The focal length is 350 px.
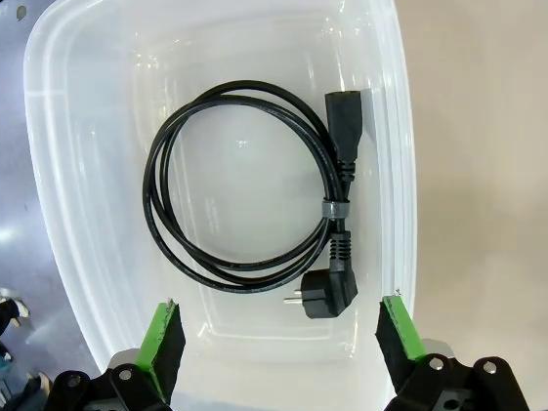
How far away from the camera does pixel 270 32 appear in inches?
9.44

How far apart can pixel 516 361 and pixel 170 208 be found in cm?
37.2

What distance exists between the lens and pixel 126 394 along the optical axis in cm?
8.2

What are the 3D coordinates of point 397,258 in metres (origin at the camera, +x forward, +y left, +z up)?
(0.172, -0.063, -0.027)

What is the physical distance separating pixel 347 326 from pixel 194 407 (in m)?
0.15

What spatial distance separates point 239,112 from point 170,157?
0.07 m

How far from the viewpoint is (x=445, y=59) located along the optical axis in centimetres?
22.4

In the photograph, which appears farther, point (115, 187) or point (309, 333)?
point (309, 333)

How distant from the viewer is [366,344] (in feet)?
0.98

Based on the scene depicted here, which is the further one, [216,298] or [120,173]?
[216,298]

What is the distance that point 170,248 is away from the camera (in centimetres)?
30.1

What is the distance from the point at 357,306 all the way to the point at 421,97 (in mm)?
179

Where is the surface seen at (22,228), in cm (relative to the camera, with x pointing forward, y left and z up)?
(143.3, 123.7, -11.2)

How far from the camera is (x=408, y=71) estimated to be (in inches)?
9.16

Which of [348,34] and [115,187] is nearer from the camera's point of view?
[348,34]

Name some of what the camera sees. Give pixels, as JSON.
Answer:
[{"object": "black cable", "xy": [242, 197]}]

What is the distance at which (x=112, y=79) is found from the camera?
242 mm

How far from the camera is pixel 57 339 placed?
1623 mm
